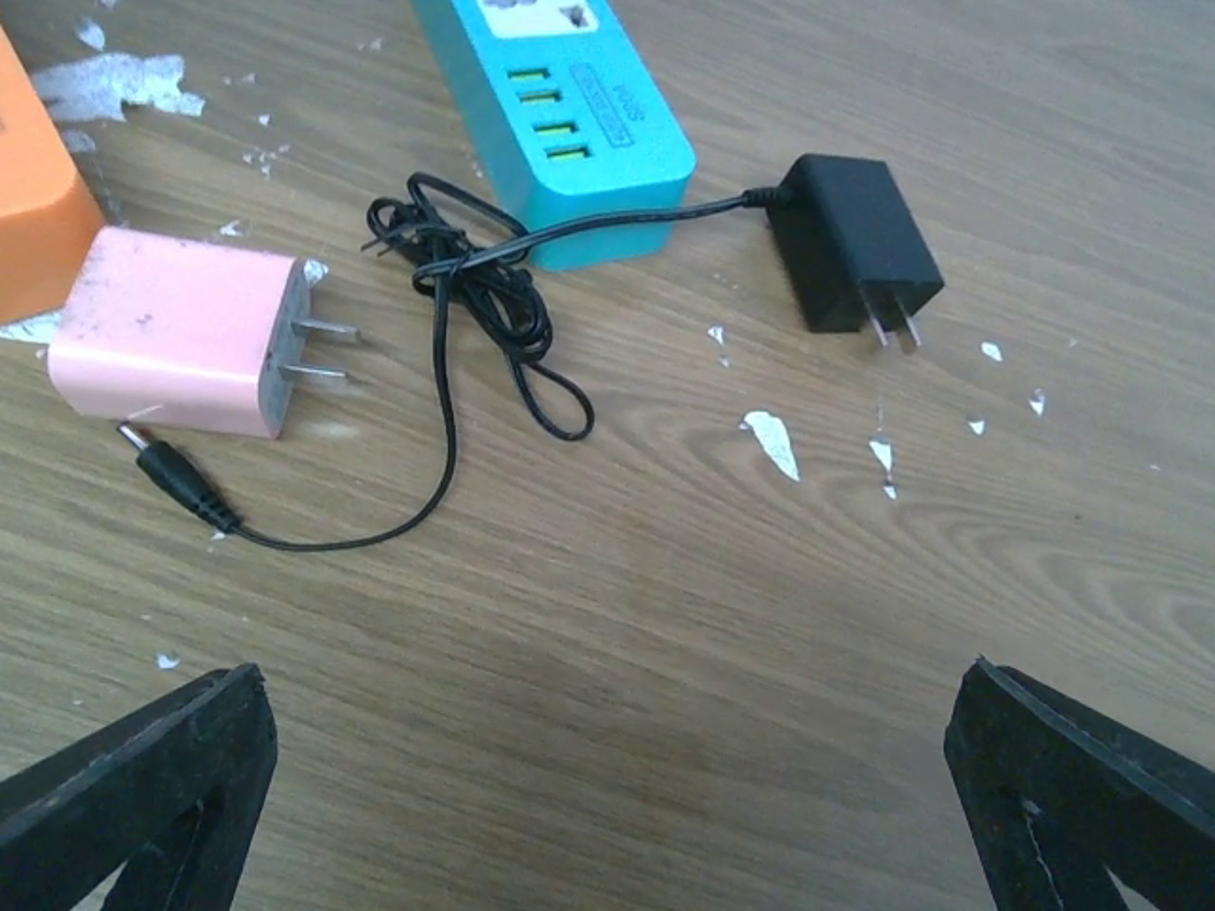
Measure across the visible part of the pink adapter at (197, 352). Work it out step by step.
Real size ≈ 4.3 cm
Edge pixels: (185, 428), (215, 245)
Apparent size = √((215 − 185)² + (428 − 245)²) = 185 px
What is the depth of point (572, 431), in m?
0.198
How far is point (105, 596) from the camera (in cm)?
15.7
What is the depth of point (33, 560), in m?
0.157
